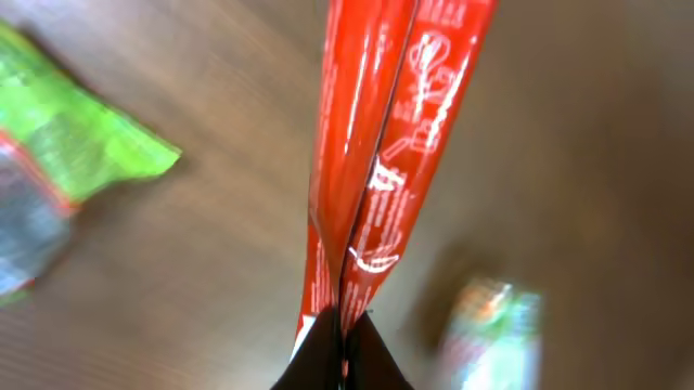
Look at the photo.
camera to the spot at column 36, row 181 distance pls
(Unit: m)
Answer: 0.22 m
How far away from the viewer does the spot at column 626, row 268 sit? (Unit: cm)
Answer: 46 cm
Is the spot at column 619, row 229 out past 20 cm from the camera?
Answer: yes
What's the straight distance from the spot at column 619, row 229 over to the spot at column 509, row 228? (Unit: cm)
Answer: 18 cm
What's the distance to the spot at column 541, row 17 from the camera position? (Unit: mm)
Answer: 343 mm
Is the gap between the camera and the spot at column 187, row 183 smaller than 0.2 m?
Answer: no
